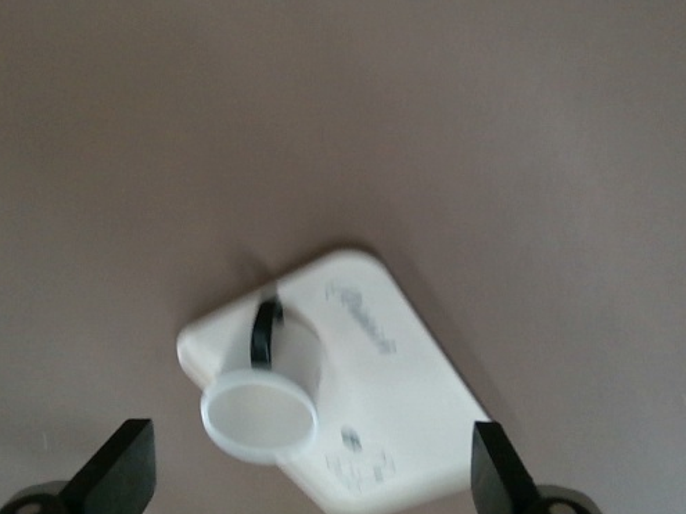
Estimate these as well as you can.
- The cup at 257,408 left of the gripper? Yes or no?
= yes
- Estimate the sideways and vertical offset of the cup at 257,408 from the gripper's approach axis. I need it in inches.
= left: 2.7, down: 4.2
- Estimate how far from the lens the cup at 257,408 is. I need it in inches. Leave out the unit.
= 18.6
